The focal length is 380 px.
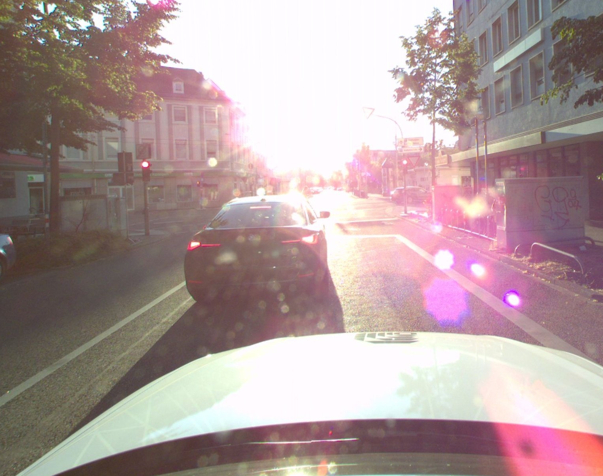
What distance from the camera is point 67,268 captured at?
10270mm

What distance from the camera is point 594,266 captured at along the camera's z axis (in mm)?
5672

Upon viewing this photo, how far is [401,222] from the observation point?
1664cm

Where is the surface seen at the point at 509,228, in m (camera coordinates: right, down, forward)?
(4.76, -0.17, 8.08)

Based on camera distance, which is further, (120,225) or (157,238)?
(157,238)

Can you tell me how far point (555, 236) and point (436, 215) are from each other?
260 inches

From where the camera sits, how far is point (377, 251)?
9285 mm

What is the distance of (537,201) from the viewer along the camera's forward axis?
7.96m

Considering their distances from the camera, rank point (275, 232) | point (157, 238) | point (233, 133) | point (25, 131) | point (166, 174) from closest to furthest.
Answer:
1. point (275, 232)
2. point (25, 131)
3. point (157, 238)
4. point (166, 174)
5. point (233, 133)

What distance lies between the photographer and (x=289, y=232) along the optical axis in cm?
495

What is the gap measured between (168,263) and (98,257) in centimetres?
275

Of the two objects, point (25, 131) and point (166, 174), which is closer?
point (25, 131)

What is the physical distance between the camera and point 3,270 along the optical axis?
8823 mm

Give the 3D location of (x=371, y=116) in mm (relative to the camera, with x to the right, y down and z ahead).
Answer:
(3988, -6725, 20574)

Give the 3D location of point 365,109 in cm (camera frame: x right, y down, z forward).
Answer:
(364, -707, 2063)

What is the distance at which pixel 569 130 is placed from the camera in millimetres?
10037

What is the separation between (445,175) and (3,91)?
5148 cm

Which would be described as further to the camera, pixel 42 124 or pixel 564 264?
pixel 42 124

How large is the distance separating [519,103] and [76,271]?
17412mm

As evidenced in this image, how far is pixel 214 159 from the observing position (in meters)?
42.9

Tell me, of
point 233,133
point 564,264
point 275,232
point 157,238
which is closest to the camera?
point 275,232

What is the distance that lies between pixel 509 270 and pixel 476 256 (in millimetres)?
1517

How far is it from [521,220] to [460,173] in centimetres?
5075
